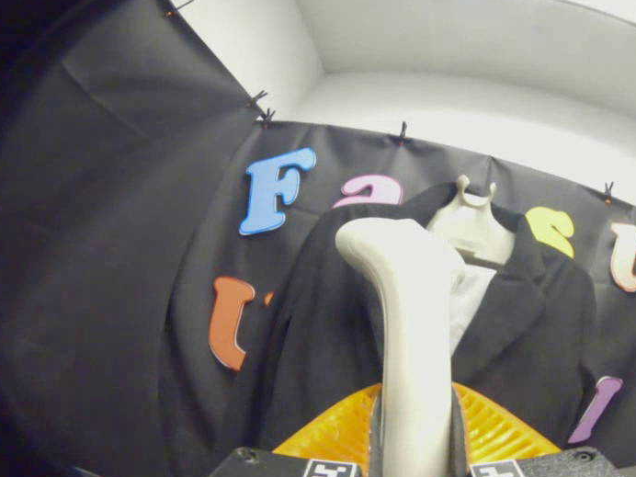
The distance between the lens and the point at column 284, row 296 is 34.9 cm.
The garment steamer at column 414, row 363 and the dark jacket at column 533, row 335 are 24.8 cm apart.
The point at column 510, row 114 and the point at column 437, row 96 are 47.7 cm apart.
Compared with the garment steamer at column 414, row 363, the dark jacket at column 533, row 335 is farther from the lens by 14.2 cm.
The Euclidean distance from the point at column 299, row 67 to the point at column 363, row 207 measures 205.1 cm.
